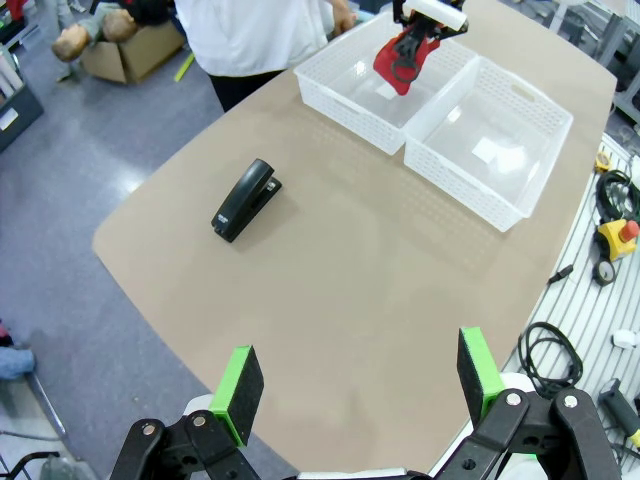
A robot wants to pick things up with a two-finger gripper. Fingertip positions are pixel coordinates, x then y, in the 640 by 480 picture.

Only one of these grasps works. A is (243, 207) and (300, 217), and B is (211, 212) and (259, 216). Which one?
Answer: B

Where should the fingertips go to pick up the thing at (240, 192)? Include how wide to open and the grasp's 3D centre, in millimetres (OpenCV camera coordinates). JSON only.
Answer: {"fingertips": [[220, 193], [272, 204]], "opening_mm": 81, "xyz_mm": [-106, -66, 502]}

